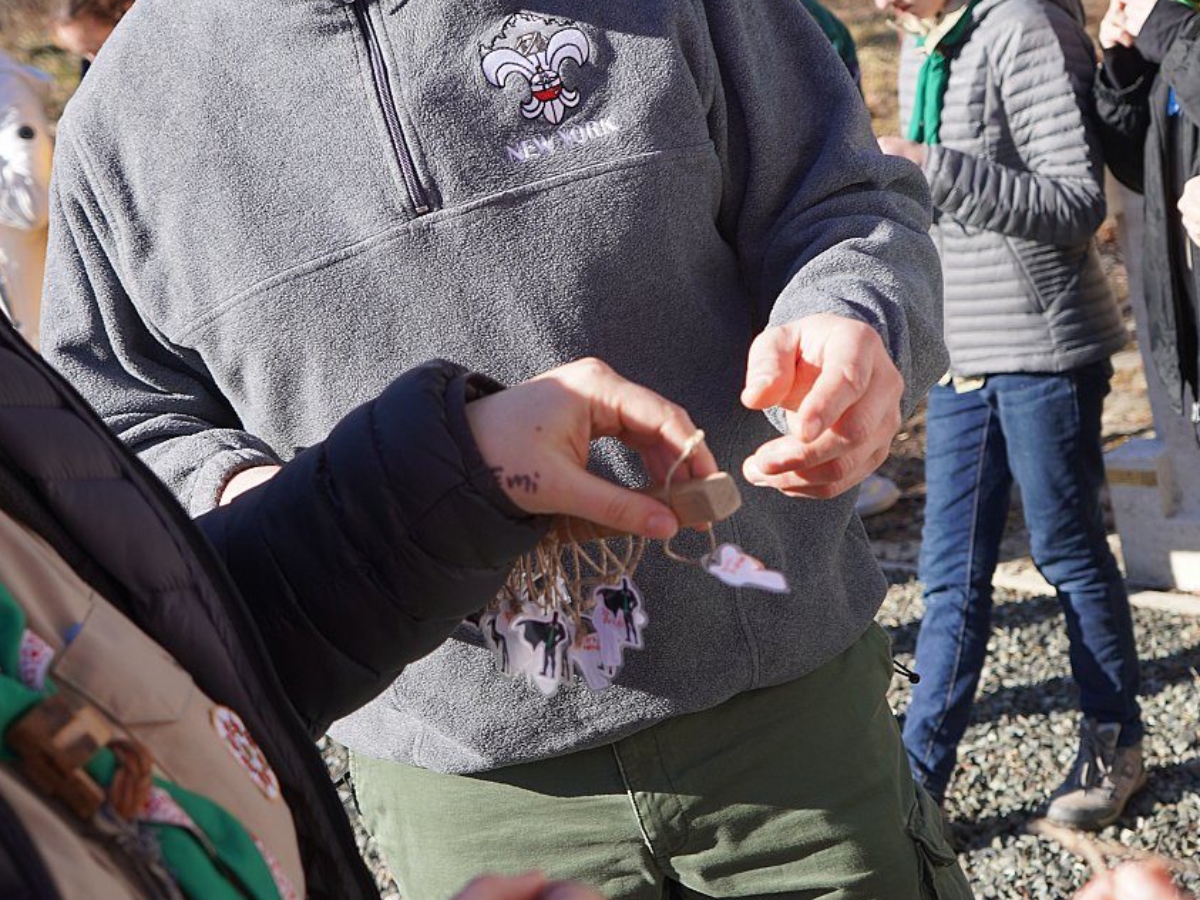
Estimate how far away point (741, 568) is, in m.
1.947
